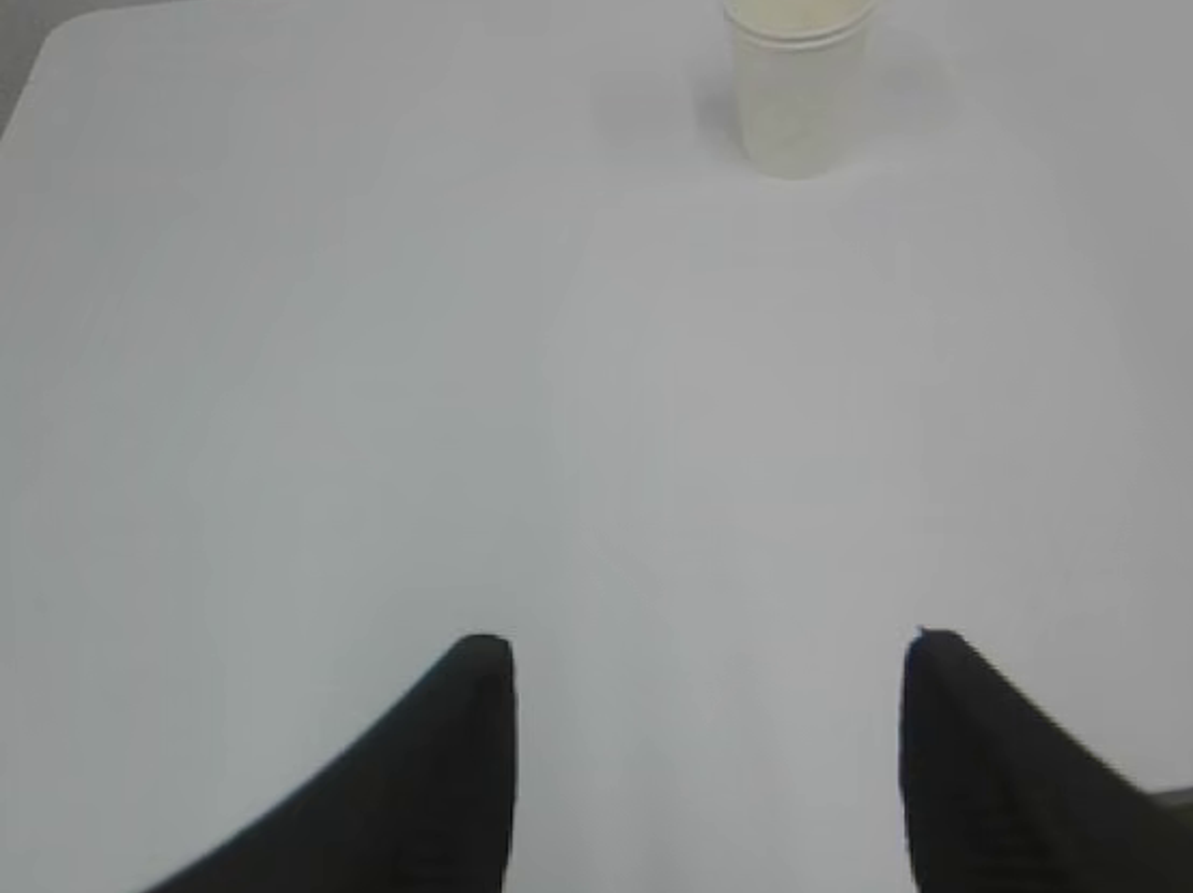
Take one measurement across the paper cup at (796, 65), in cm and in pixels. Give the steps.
Real size ≈ 5.4 cm
Edge pixels: (735, 65), (855, 65)
Apparent size = 855 − 735 = 120 px
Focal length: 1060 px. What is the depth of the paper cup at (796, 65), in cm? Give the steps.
Depth = focal length × real size ÷ apparent size = 1060 × 5.4 ÷ 120 = 47.7 cm
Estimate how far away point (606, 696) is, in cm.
35.8
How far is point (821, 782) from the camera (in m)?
0.336
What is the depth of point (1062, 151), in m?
0.519
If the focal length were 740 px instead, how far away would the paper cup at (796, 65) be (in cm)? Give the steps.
Depth = focal length × real size ÷ apparent size = 740 × 5.4 ÷ 120 = 33.3 cm
